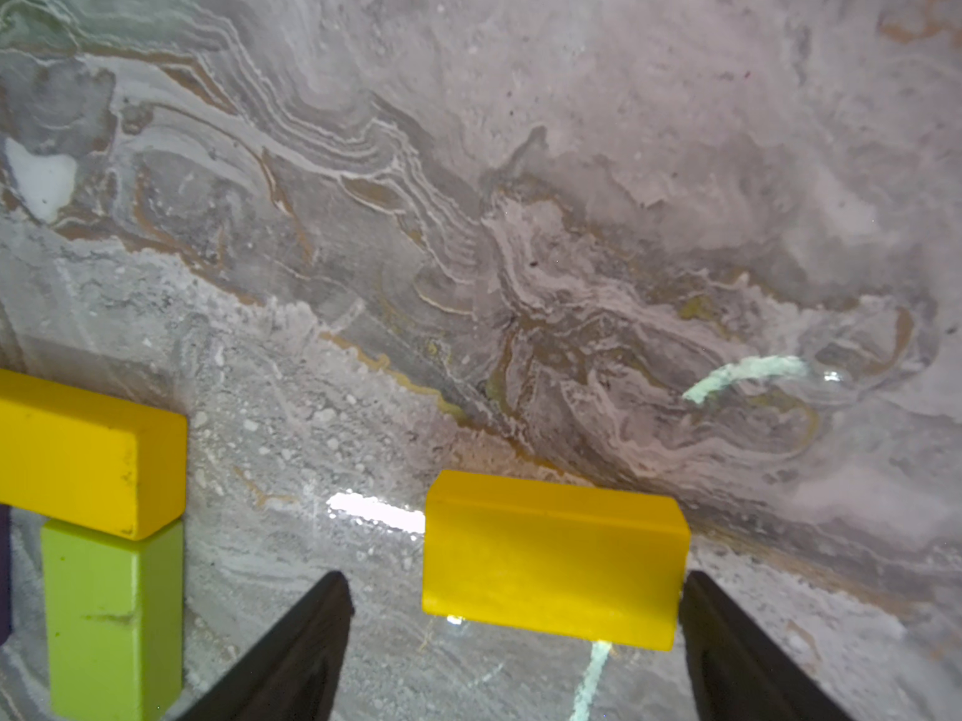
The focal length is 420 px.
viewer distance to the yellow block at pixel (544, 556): 9.7 cm
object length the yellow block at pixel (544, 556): 5.9 cm
